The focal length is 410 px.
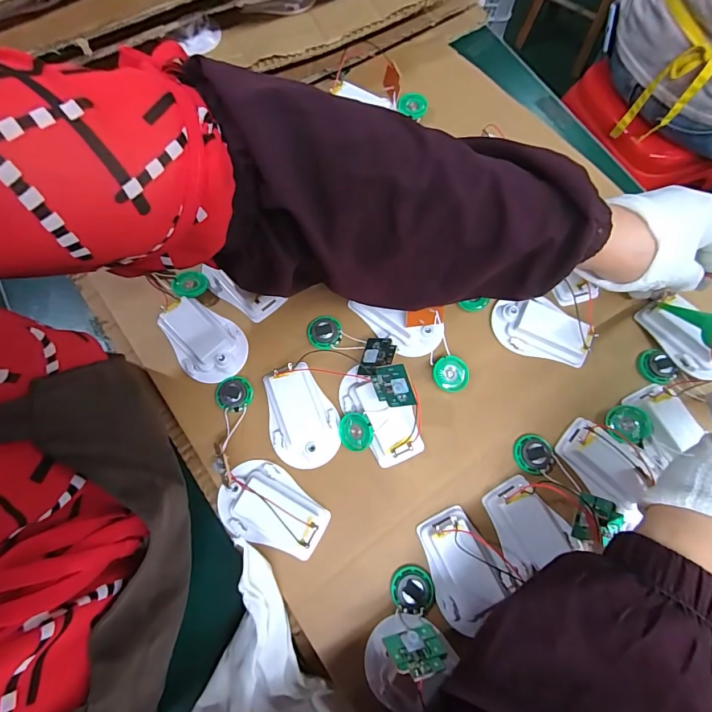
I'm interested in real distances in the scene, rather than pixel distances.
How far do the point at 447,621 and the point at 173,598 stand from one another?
0.176 m

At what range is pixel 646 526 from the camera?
0.670 feet

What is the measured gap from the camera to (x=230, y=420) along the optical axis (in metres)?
0.316

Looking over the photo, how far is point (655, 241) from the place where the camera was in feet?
0.848

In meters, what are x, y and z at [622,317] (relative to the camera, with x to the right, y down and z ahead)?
(0.225, -0.032, 0.343)

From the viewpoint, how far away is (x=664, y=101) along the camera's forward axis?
0.680 m

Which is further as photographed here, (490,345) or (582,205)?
(490,345)

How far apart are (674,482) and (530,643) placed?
0.349 feet

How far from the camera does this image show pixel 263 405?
321 mm

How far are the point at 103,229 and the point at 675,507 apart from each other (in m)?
0.293

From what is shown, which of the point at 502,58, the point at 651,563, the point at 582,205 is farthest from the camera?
the point at 502,58

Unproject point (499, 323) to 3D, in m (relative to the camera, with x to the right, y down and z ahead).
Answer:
(0.119, -0.027, 0.338)

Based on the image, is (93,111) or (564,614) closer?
(93,111)

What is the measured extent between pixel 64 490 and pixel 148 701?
12.1 centimetres

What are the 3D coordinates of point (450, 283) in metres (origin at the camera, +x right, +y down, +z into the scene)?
(0.065, -0.050, 0.278)

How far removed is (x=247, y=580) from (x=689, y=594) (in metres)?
0.236

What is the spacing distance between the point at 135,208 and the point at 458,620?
0.306m

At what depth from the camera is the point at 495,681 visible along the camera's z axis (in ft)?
0.632

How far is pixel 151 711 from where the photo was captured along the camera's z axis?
21.4 centimetres

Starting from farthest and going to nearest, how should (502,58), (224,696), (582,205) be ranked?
(502,58), (224,696), (582,205)

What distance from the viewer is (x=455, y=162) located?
223 millimetres

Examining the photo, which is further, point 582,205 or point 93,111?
point 582,205

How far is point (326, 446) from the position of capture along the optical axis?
307 mm
